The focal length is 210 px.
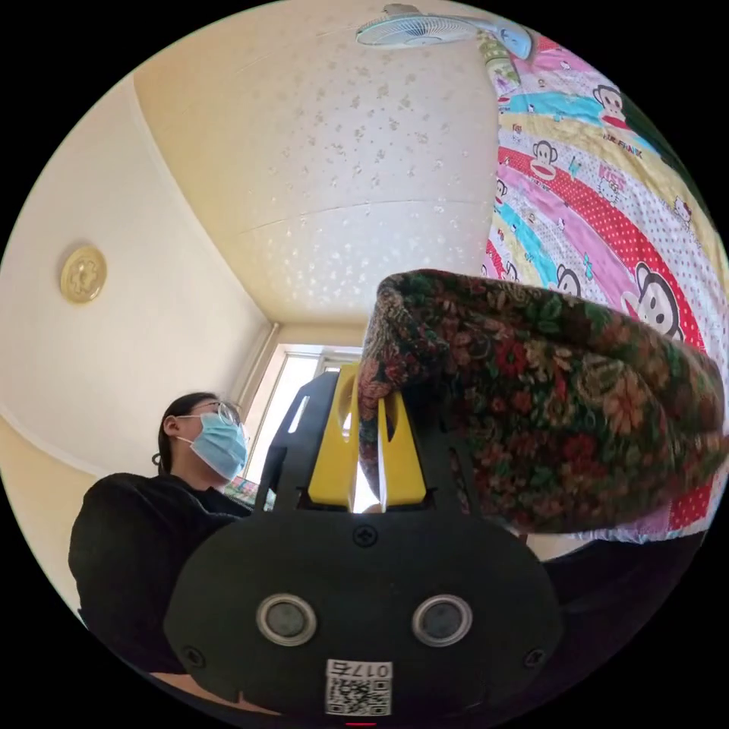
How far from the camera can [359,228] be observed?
48.65 inches

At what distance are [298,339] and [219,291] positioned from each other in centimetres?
97.5

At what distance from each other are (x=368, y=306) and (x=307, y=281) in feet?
1.94

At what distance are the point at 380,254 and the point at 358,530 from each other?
1617mm

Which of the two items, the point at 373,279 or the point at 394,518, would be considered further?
the point at 373,279

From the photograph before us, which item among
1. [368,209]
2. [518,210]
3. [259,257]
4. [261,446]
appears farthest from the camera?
[261,446]

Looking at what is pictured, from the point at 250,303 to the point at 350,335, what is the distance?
1.16m

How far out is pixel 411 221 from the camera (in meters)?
1.12

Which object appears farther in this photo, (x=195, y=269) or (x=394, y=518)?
(x=195, y=269)

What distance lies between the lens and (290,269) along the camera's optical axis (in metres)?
1.65

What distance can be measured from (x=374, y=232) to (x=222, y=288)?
1492 mm

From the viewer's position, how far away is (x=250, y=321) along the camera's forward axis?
6.921 ft

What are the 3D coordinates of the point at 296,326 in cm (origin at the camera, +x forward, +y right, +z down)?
(234.4, -80.7, -52.5)

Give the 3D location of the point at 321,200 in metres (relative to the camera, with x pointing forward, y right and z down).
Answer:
(1.086, -0.287, -1.099)

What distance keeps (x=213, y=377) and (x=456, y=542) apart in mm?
2368

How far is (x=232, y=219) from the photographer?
1205 millimetres

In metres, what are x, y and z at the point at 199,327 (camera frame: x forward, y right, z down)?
(1.550, -1.510, -0.404)

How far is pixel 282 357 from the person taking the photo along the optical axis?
2419 mm

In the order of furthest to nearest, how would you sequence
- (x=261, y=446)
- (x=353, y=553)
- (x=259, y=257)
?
(x=261, y=446), (x=259, y=257), (x=353, y=553)

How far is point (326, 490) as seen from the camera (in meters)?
0.06

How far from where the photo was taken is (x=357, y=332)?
2120 mm

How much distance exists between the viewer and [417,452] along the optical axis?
7.2cm

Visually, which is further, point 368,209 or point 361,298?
point 361,298
